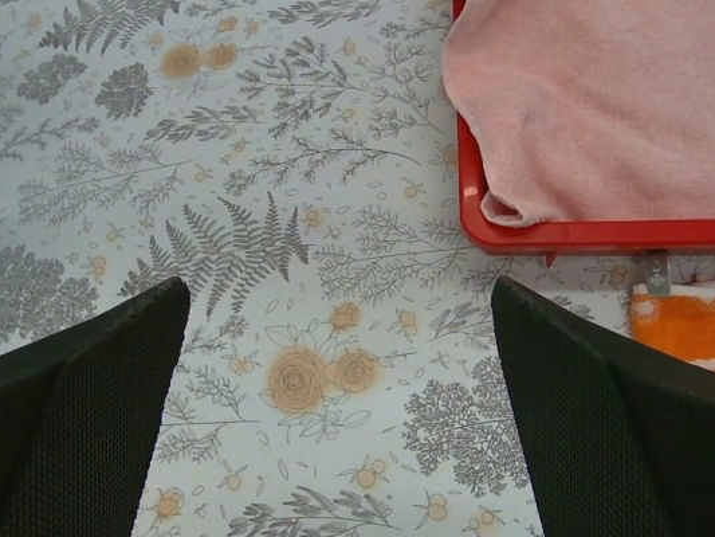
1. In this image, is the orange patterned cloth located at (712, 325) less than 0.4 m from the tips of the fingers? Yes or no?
yes
